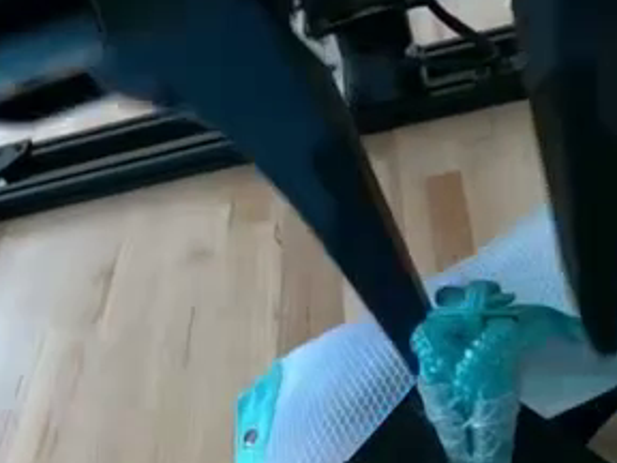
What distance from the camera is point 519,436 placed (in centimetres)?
7.8

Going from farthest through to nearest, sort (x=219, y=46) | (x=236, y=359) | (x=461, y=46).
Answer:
(x=461, y=46), (x=236, y=359), (x=219, y=46)

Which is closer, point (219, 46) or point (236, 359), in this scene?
point (219, 46)

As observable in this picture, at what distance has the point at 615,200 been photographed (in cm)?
11.8

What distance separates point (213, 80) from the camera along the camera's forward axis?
12.1cm

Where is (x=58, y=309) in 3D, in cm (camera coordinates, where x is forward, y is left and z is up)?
(53.4, 18.2, -5.9)

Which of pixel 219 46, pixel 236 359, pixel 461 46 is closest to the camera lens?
pixel 219 46

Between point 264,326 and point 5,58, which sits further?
point 264,326

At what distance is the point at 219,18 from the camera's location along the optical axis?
0.12 metres

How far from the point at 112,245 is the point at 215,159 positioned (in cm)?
10.6

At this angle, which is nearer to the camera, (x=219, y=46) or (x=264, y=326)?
(x=219, y=46)

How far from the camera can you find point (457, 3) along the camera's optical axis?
0.62 metres

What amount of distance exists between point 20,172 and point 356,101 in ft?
1.04

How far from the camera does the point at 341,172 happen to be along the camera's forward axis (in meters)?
0.12

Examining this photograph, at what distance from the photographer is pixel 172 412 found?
432 millimetres

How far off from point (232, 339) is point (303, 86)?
0.35m

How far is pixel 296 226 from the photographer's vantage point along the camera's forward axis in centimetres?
51.2

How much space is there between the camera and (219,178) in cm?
58.2

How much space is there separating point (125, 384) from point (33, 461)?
0.07 meters

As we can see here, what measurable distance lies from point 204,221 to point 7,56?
0.42 m

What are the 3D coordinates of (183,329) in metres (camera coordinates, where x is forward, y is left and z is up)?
(0.478, 0.083, -0.066)

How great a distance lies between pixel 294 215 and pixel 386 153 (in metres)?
0.09

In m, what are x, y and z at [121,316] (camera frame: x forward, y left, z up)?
(0.508, 0.131, -0.061)
